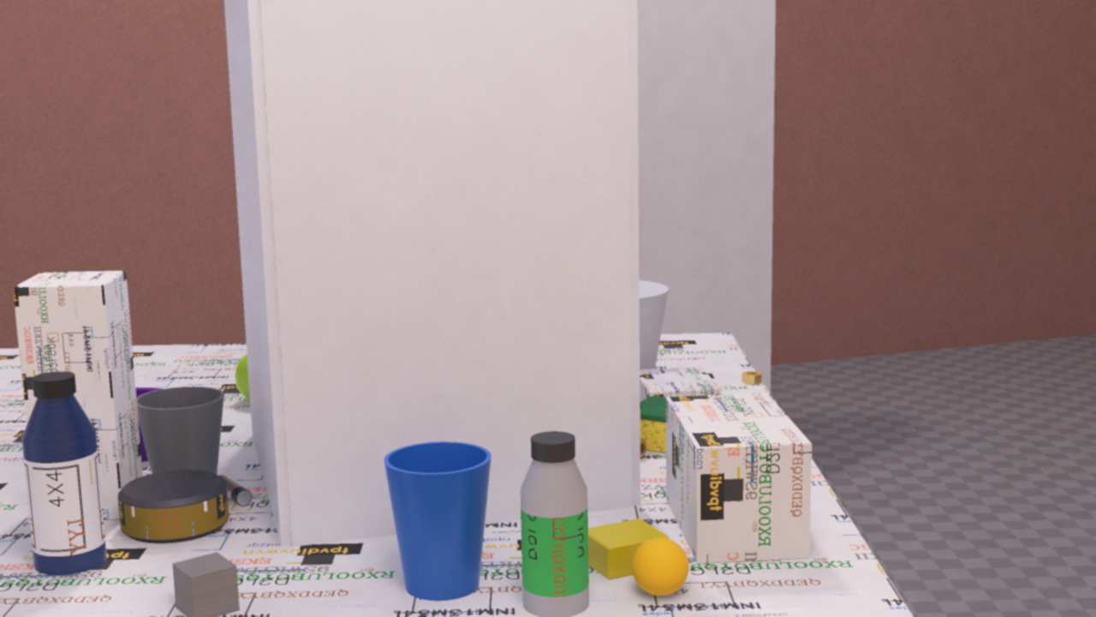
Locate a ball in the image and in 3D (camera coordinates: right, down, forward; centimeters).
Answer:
(660, 566), at (7.7, 17.6, 96.0)

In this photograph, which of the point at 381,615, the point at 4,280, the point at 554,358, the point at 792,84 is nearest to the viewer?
the point at 381,615

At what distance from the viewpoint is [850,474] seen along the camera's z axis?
138.33 inches

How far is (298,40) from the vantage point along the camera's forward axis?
1015 millimetres

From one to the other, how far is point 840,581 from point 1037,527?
2324 millimetres

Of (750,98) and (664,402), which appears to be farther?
(750,98)

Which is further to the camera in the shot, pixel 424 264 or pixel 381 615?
pixel 424 264

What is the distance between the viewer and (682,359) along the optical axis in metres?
1.651

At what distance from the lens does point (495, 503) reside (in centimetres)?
112.4

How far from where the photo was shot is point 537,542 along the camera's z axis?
93.9 cm

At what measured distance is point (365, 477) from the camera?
1.091 meters

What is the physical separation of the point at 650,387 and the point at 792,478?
404 millimetres

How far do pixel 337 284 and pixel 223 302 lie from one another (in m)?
3.100

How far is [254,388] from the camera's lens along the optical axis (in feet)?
4.197

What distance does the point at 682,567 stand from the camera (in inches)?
38.03

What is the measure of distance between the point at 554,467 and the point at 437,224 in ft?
0.765

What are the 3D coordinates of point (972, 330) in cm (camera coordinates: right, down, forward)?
(145.2, 7.5, 481.5)

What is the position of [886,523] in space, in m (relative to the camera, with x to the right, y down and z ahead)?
(0.764, 0.484, 3.174)

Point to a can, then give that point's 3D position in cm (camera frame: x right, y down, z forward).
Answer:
(173,506), at (-29.0, 15.3, 108.8)
